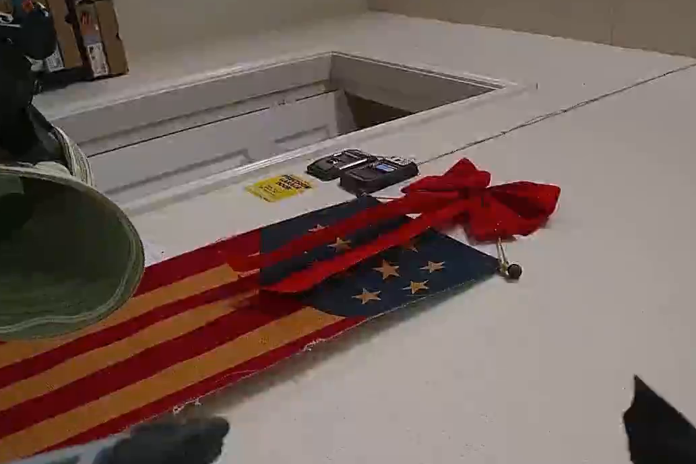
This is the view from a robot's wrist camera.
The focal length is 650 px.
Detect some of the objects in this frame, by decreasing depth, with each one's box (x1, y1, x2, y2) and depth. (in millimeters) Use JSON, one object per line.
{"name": "cardboard box", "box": [75, 1, 110, 78], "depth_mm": 2036}
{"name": "red bow", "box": [263, 158, 561, 294], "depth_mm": 1056}

